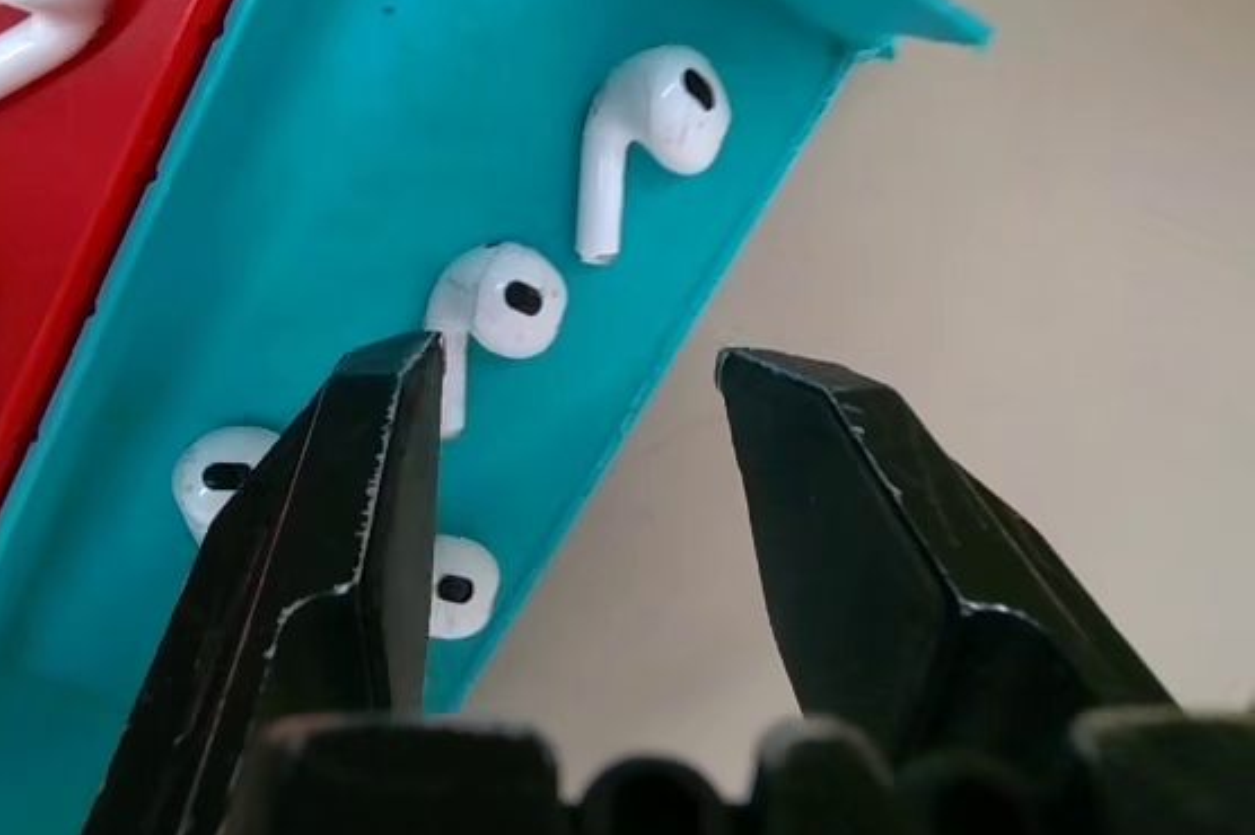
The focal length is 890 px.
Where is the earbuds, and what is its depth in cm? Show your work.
Pixel: (651, 132)
Edges: (579, 196), (711, 70)
Size in pixels = sqrt((711 - 579)**2 + (196 - 70)**2) = 182 px
Physical size ~ 2.4 cm
Depth = focal length * physical size / size in pixels = 890 * 2.4 / 182 = 11.7 cm
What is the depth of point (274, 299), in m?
0.123
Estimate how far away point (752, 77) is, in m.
0.125
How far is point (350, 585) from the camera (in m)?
0.060
